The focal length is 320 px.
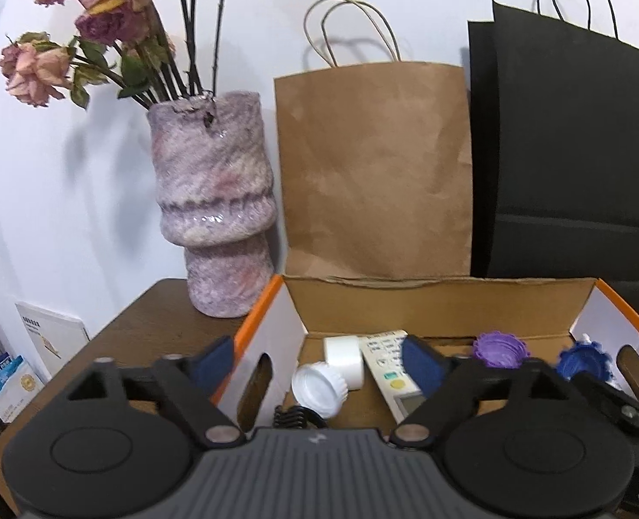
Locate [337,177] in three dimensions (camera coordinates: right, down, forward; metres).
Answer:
(0.019, -0.084, 0.324)

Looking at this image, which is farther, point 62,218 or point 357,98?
point 62,218

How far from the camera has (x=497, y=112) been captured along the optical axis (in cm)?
22.8

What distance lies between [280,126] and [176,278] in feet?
1.010

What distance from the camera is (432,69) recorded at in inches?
10.39

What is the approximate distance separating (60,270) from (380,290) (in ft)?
2.356

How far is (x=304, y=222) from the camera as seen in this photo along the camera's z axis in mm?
358

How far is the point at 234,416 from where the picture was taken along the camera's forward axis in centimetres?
17.2

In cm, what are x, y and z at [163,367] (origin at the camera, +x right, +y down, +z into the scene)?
(-4.8, 3.3, 8.7)

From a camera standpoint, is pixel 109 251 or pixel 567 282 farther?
pixel 109 251

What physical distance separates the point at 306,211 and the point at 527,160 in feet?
0.768

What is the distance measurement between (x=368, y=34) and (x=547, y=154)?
0.238 m

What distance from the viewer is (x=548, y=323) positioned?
0.884 feet

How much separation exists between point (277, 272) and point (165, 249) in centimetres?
20.1

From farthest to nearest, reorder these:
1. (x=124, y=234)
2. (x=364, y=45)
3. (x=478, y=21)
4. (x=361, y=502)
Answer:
(x=124, y=234) > (x=364, y=45) > (x=478, y=21) > (x=361, y=502)

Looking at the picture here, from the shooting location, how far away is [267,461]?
5.1cm

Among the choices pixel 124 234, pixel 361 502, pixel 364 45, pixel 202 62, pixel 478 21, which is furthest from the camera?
pixel 124 234

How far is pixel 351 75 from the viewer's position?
0.288 metres

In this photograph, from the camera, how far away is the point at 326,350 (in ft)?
0.769

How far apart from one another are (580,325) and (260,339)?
1.048 feet

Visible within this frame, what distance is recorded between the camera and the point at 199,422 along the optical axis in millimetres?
62

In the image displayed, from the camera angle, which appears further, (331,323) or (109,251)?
(109,251)

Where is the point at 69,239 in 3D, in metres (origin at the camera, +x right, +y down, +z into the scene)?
(-0.527, -0.043, 0.529)
